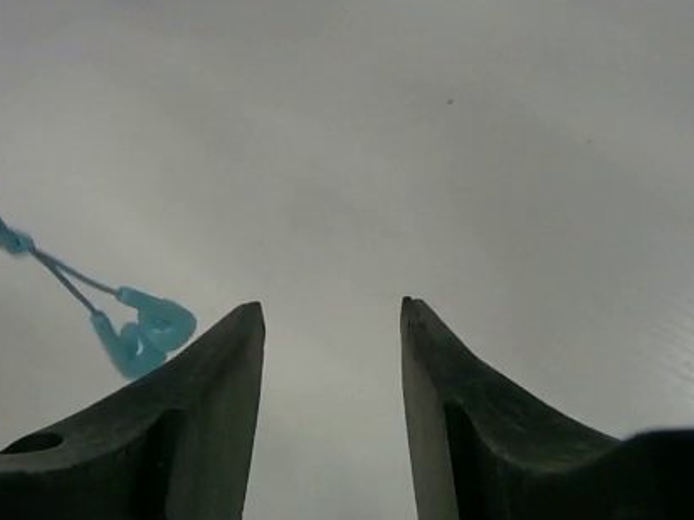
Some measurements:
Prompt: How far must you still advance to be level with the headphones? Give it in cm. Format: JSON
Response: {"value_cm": 10.7}

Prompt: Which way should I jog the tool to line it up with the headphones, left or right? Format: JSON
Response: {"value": "left"}

